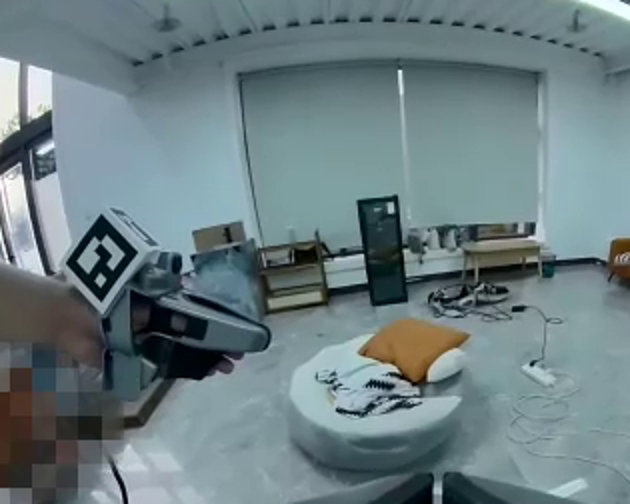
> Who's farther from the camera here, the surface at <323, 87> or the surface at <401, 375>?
surface at <323, 87>
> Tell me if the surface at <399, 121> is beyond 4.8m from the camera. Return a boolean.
false
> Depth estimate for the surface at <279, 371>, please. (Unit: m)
2.18
